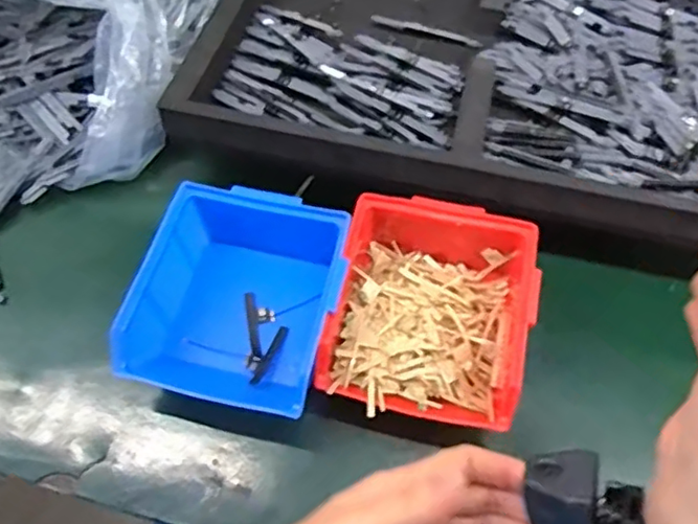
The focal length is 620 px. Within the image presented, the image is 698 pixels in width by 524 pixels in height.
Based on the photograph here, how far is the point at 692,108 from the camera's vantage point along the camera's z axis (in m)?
0.470

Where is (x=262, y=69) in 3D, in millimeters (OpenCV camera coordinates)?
(-68, -151, 489)

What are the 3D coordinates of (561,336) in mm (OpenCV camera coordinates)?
(201, 70, 591)

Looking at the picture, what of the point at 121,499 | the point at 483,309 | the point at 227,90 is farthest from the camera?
the point at 227,90

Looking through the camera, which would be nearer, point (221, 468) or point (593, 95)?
point (221, 468)

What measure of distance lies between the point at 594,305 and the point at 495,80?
0.239 m

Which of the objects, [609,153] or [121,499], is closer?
[121,499]

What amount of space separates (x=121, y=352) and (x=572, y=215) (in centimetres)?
31.0

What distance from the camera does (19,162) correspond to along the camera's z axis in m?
0.493

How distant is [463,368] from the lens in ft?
1.308

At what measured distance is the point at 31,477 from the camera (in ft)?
1.292

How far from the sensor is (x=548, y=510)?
10.11 inches

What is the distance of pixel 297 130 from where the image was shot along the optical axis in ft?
1.431

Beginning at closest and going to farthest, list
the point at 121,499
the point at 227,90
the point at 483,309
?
the point at 121,499, the point at 483,309, the point at 227,90

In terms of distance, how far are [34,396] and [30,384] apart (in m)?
0.011

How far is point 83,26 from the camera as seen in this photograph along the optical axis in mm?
506

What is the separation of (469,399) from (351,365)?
0.077 m

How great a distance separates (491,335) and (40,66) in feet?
1.325

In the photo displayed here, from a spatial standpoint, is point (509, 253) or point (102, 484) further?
point (509, 253)

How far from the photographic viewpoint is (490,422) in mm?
370

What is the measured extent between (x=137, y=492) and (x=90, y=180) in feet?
0.784

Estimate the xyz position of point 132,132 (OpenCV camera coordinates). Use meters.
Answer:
(-0.166, -0.099, 0.477)

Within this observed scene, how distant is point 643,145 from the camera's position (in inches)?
17.89
